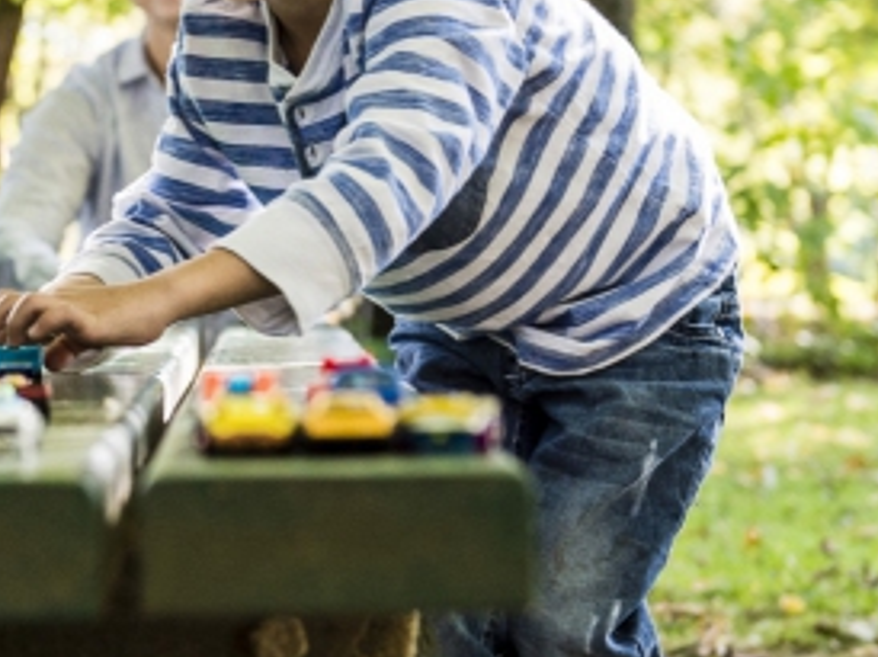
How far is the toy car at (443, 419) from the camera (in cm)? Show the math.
Edges: (398, 421), (500, 423)
True size ≈ 6.7 cm
Size in the image = √((500 − 398)² + (423 − 421)²) = 102 px
Focal length ≈ 2380 px
Depth = focal length × true size ÷ size in the image = 2380 × 6.7 ÷ 102 = 156.3 cm
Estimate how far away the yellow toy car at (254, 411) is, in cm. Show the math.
Edges: (197, 415), (298, 415)
True size ≈ 6.7 cm
Size in the image = 298 − 197 = 101 px
Depth = focal length × true size ÷ size in the image = 2380 × 6.7 ÷ 101 = 157.9 cm
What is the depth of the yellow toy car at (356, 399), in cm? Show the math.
Edges: (299, 418), (398, 418)
True size ≈ 6.4 cm
Size in the image = 398 − 299 = 99 px
Depth = focal length × true size ÷ size in the image = 2380 × 6.4 ÷ 99 = 153.9 cm
